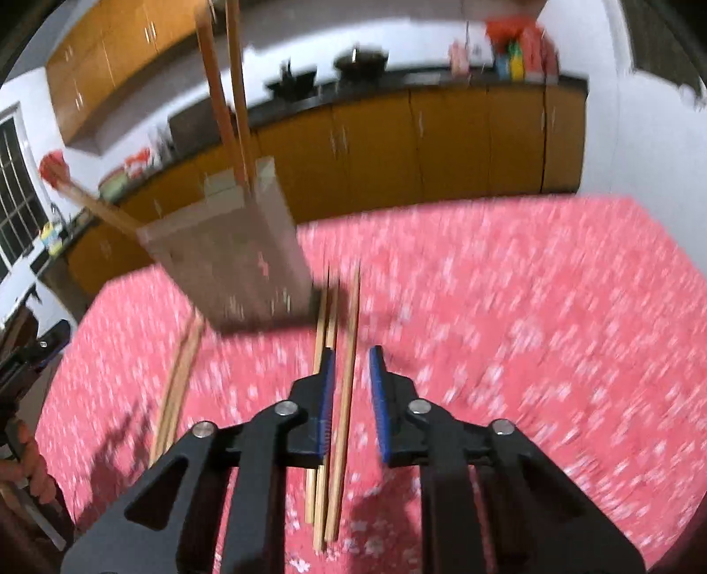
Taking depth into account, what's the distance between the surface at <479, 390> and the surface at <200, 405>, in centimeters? ~24.5 centimeters
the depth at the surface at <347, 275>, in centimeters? ~30.1 centimeters
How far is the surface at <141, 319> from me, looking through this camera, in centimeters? ~34.0 centimeters
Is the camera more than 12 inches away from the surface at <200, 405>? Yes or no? No
